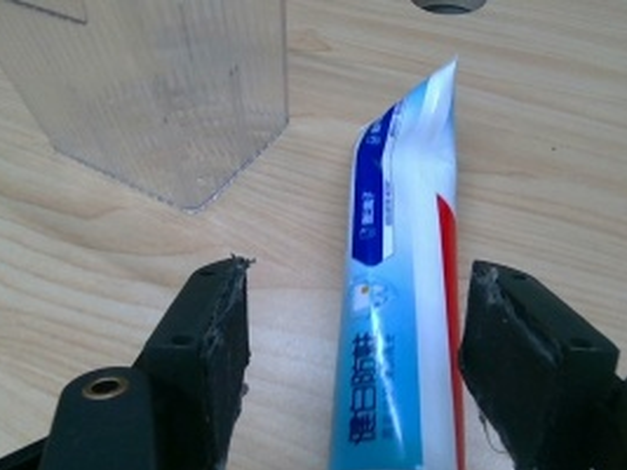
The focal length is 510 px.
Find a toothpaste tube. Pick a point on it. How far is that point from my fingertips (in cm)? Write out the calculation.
Where the fingertips would meet: pixel (356, 311), depth ≈ 11.2 cm
Toothpaste tube: pixel (398, 454), depth ≈ 12.6 cm
Ahead = object depth - fingertip depth = 12.6 - 11.2 = 1.4 cm
Right of the fingertips ≈ 1.1 cm
Down from the fingertips ≈ 3.6 cm
Distance = √(ahead² + right² + down²) = √(1.4² + 1.1² + 3.6²) = 4.0 cm
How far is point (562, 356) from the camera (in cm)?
7.1
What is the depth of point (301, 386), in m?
0.18
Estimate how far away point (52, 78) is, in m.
0.20
